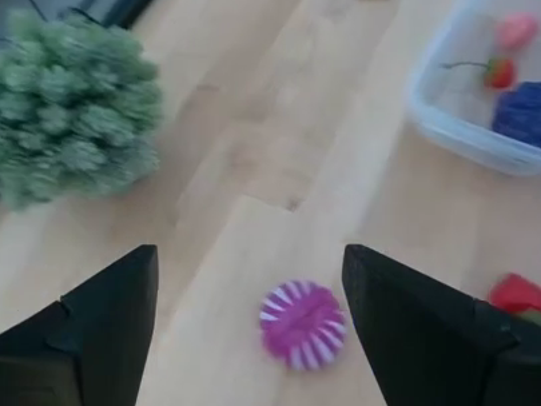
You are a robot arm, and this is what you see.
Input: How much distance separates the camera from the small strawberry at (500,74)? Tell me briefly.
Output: From where the picture was taken, the small strawberry at (500,74) is about 36 cm away.
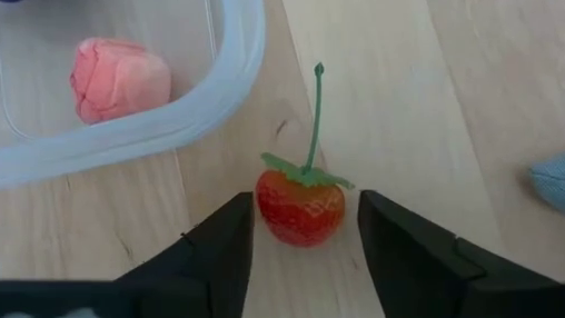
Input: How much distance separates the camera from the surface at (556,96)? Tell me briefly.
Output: From where the picture was taken, the surface at (556,96) is about 11 cm away.
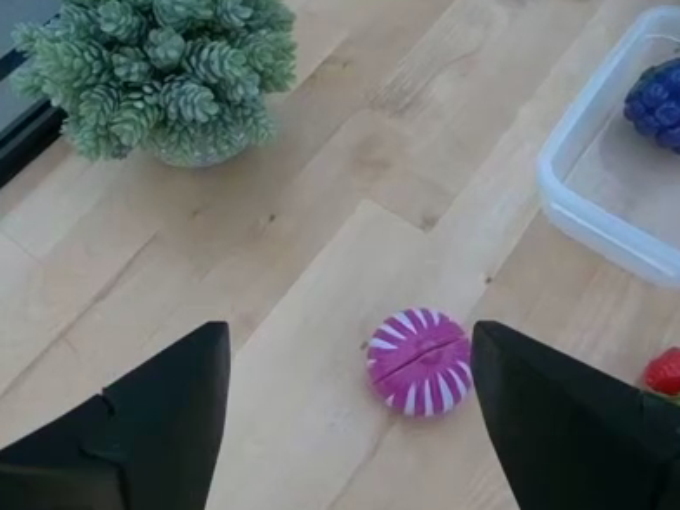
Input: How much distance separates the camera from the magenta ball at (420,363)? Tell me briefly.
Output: From where the picture was taken, the magenta ball at (420,363) is about 28 cm away.
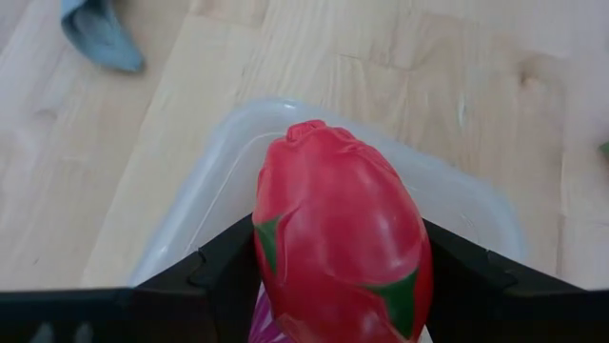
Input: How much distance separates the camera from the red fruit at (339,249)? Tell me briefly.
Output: From where the picture was taken, the red fruit at (339,249) is about 7 cm away.
